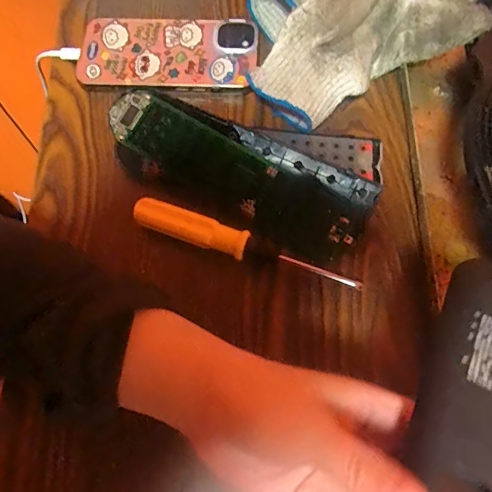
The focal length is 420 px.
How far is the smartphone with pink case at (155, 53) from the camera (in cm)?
33.6
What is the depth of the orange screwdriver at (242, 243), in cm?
27.9
